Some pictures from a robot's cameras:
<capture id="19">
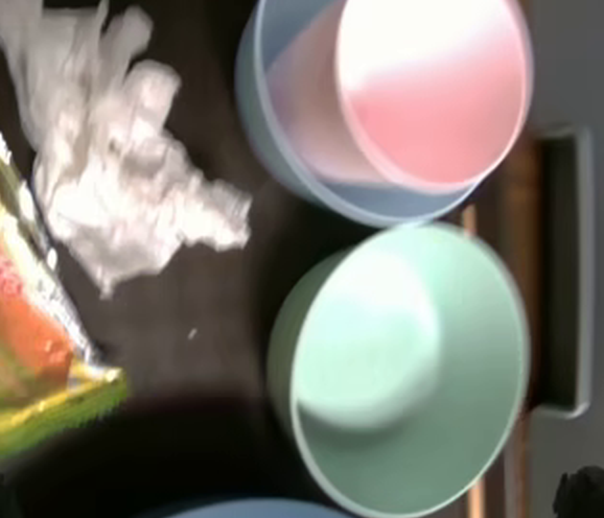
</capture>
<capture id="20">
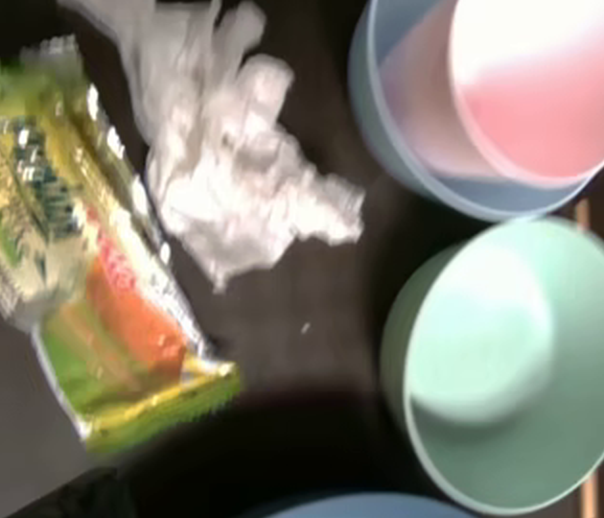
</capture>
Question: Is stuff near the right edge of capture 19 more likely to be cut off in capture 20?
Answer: yes

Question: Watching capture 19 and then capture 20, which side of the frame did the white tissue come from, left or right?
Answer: left

